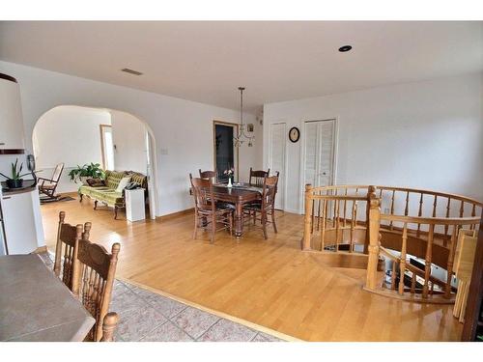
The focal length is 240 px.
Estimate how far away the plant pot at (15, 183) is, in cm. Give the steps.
Edges: (5, 183), (22, 183)
True span ≈ 18.9 cm
Apparent span = 22 − 5 = 17 px
Depth = focal length × true span / apparent span = 240 × 18.9 / 17 = 266.8 cm
